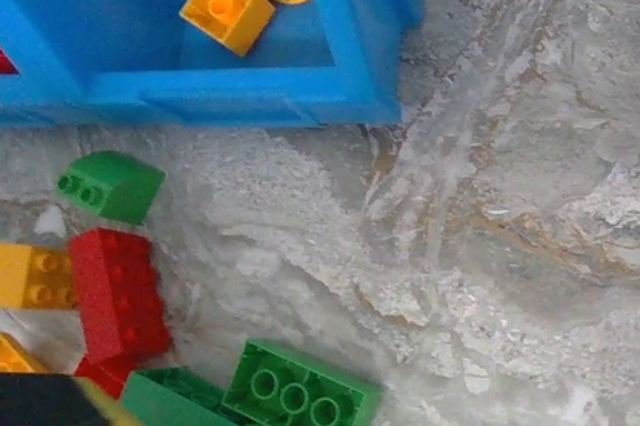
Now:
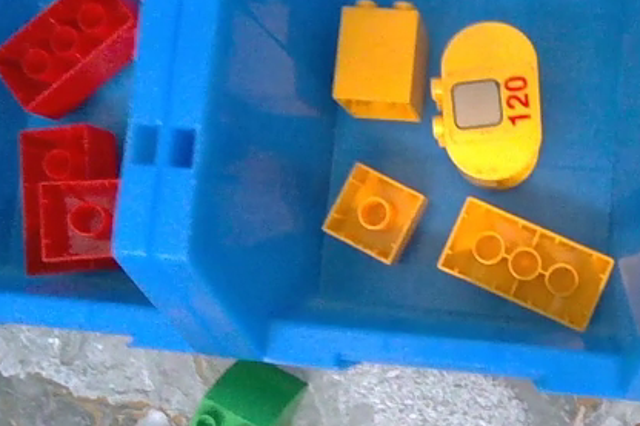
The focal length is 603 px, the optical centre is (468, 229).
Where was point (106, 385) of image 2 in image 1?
[20, 188]
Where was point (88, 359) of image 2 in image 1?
[9, 169]
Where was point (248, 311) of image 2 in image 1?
[68, 51]
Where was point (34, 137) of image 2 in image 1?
out of view
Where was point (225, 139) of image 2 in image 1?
out of view
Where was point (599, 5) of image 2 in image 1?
out of view
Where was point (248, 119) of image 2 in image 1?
out of view
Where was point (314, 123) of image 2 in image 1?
out of view
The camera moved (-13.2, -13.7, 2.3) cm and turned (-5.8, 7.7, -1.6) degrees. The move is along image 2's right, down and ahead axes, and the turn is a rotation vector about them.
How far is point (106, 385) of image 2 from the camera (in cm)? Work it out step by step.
Match in image 1: (20, 188)
Lens distortion: small
With the camera's turn undone = (20, 188) rotated by (5.8, -7.7, 1.6) degrees = (-126, 101)
Parallax in y = 101 - 385 = -284 px
Pixels from centre = 101 - 229 = -128 px
Depth = (focal length * move down - pixels from centre * move ahead) / parallax = (603 * (-13.7) - (-128) * 2.3) / (-284) = (-8261.1 - (-294.4)) / (-284) = -7966.7 / (-284) = 28.1 cm
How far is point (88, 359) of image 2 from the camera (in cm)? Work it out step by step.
Match in image 1: (9, 169)
Lens distortion: too large to triangulate
Estimated depth ~ 28.0 cm
